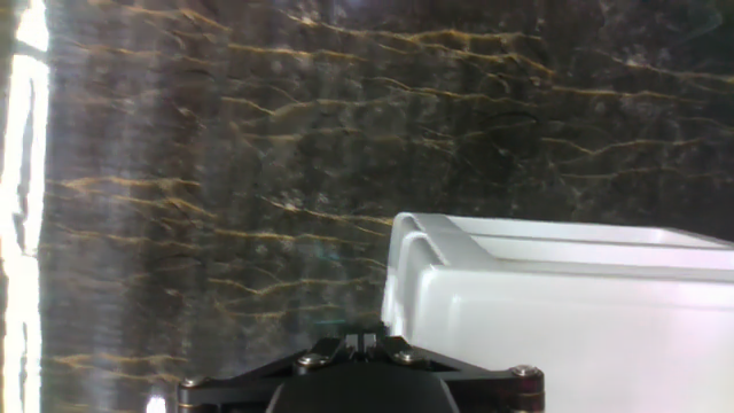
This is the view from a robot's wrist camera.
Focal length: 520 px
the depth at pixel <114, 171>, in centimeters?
~41.7 cm
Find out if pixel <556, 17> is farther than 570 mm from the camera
no
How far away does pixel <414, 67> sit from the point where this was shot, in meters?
~0.411 m
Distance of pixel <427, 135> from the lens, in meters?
~0.417 m
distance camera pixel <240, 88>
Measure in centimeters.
~41.1 cm
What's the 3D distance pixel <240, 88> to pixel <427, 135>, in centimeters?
~15.3 cm
